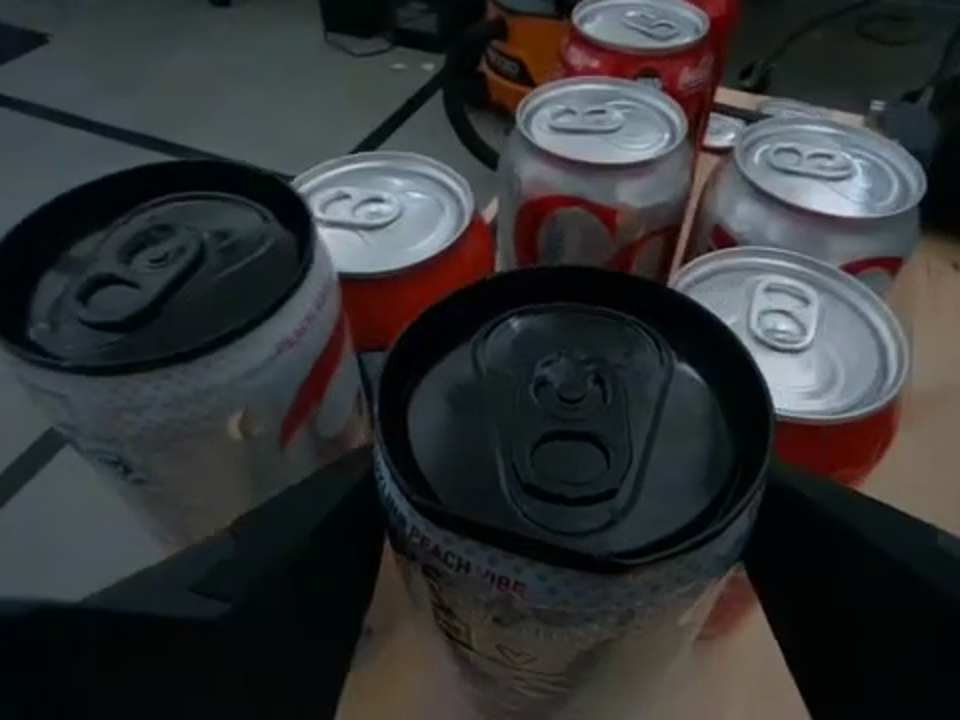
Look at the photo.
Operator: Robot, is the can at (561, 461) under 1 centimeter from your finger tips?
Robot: No.
